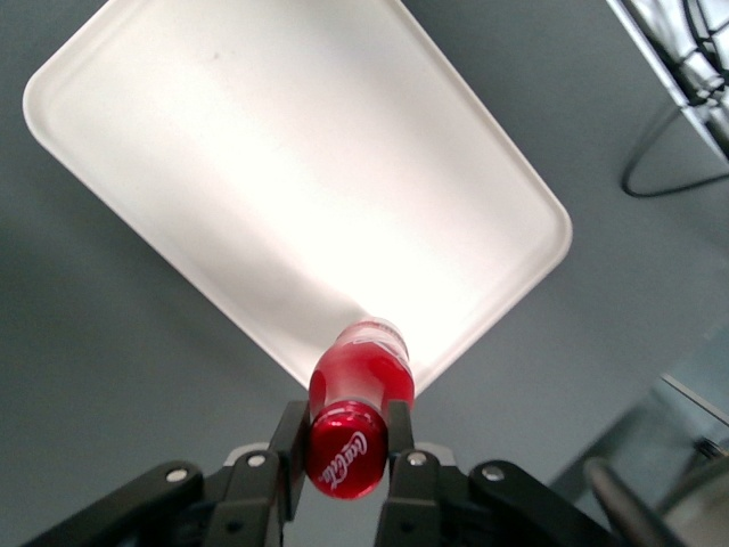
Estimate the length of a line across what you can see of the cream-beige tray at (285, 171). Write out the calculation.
Physical size: about 26.5 cm
Edges: (187, 278), (429, 36)
Size in pixels = sqrt((429 - 187)^2 + (278 - 36)^2) = 342 px
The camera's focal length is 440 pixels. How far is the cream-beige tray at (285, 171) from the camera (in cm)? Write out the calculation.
Distance = focal length * physical size / size in pixels = 440 * 26.5 / 342 = 34.1 cm
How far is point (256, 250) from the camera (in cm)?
34.6
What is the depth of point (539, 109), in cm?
35.8
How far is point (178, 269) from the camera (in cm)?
34.0
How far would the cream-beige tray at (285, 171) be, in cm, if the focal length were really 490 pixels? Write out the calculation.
Distance = focal length * physical size / size in pixels = 490 * 26.5 / 342 = 38.0 cm
